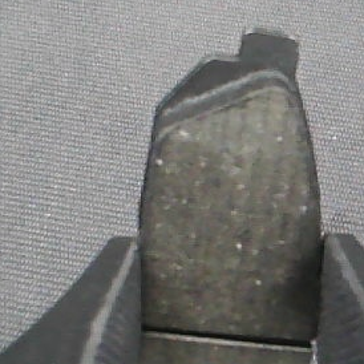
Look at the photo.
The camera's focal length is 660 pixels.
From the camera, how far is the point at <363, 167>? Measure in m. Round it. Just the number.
0.27
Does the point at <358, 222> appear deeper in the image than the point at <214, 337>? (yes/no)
Yes
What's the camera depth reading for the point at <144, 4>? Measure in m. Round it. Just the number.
0.30
